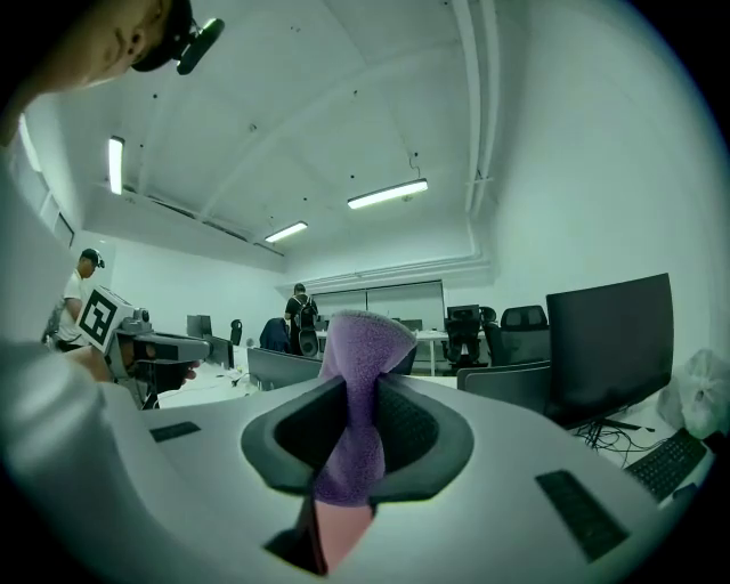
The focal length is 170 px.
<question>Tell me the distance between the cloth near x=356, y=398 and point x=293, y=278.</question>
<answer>~5.06 m</answer>
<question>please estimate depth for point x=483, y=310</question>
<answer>~1.58 m</answer>
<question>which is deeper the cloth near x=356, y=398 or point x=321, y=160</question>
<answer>point x=321, y=160</answer>
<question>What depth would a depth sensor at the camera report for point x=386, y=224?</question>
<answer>~3.56 m</answer>
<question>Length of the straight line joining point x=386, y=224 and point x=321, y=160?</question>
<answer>~1.84 m</answer>
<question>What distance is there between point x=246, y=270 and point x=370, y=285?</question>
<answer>~3.18 m</answer>
